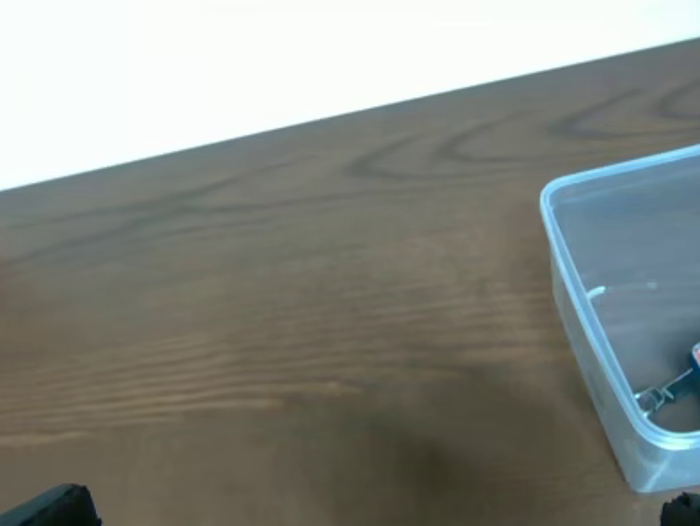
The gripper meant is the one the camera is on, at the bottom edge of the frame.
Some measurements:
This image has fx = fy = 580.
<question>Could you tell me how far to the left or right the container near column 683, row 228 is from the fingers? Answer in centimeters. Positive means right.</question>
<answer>23.1</answer>
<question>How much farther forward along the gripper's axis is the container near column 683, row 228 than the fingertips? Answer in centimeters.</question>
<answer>35.6</answer>
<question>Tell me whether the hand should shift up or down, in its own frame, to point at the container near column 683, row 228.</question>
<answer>down</answer>
